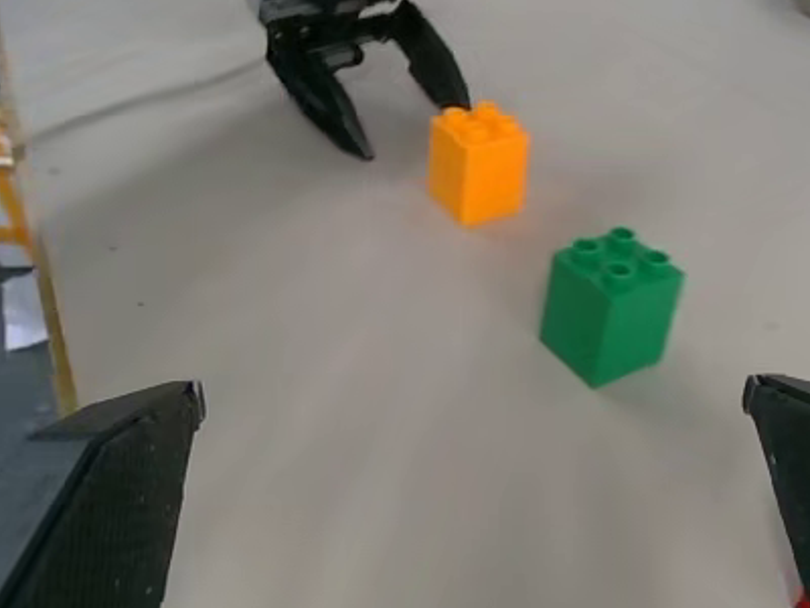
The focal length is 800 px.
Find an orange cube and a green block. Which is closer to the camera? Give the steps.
Orange cube: at (482, 144), depth ≈ 33.0 cm
Green block: at (612, 286), depth ≈ 25.4 cm
Comparison: 25.4 < 33.0
Answer: green block
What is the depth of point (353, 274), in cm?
31.6
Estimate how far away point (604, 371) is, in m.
0.270
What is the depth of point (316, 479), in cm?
23.6
